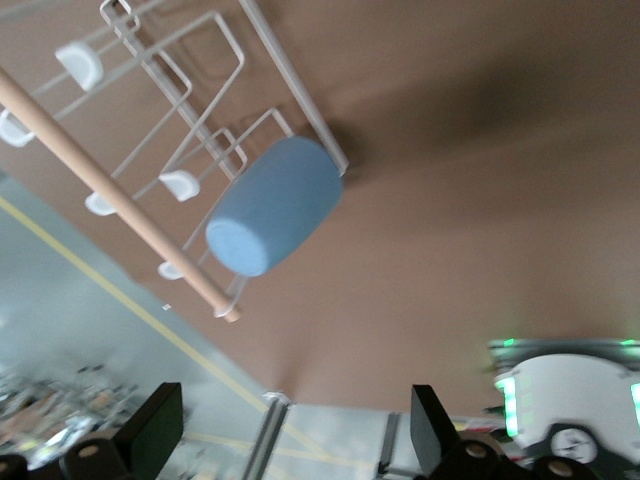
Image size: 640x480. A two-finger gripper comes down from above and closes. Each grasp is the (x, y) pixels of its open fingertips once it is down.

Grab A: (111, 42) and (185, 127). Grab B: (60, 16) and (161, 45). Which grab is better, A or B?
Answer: B

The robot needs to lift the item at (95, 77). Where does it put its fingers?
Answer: [[86, 3], [144, 80]]

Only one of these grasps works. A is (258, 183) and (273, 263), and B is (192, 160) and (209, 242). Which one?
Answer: A

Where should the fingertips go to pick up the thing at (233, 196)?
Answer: [[228, 179], [290, 260]]

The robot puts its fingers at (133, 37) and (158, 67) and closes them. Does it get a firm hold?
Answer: Yes

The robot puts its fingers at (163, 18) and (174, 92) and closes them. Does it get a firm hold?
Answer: No

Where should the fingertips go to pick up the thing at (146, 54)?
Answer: [[139, 34], [162, 65]]

